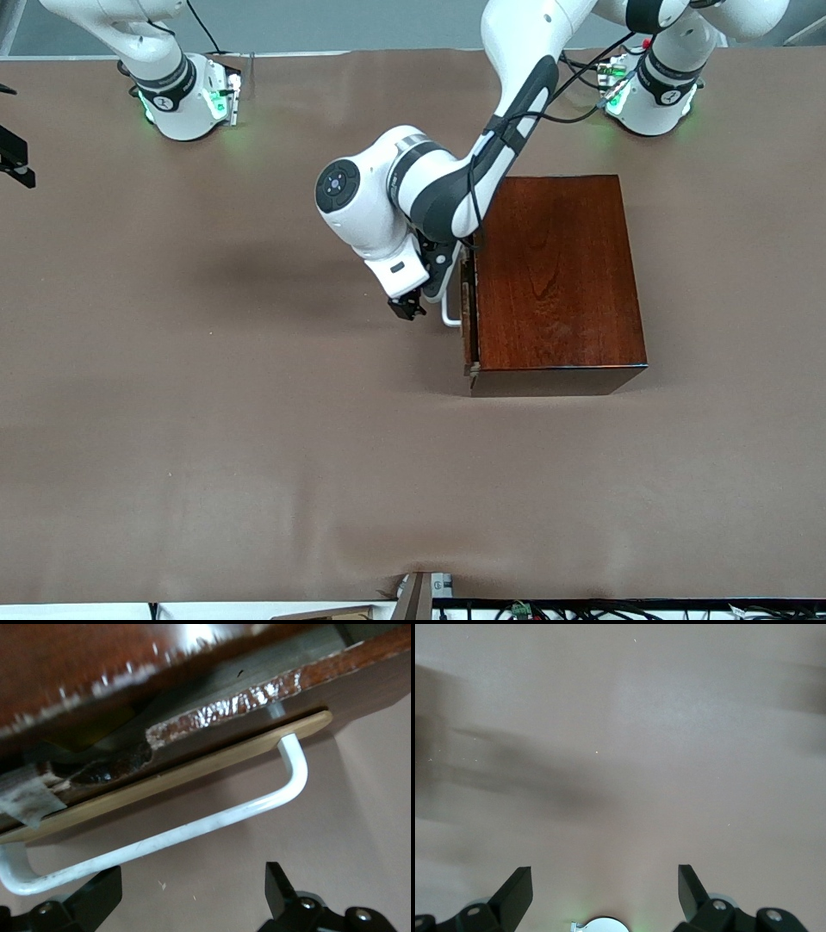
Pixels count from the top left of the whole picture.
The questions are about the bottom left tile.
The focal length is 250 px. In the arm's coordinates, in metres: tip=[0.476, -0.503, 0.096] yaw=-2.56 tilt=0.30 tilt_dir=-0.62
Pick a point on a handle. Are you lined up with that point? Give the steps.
Handle: pixel (193, 830)
Where the gripper would land: (209, 856)
Gap right in the image ≈ 0.009 m (measured parallel to the ground, though from here the point appears left of the landing spot)
Gap up in the image ≈ 0.029 m
Image right, in the arm's axes = (cos(yaw), sin(yaw)) = (cos(-2.56), sin(-2.56)) = (-0.836, -0.549)
Image up, in the arm's axes = (-sin(yaw), cos(yaw)) = (0.549, -0.836)
Move = gap right * image right + gap up * image up = 0.009 * (-0.836, -0.549) + 0.029 * (0.549, -0.836) = (0.008, -0.029) m
New position = tip + move = (0.476, -0.503) + (0.008, -0.029) = (0.484, -0.532) m
Length of the move = sqrt(0.008^2 + (-0.029)^2) = 0.030 m
Lined up (within 0.02 m)? 0.030 >= 0.02, so no
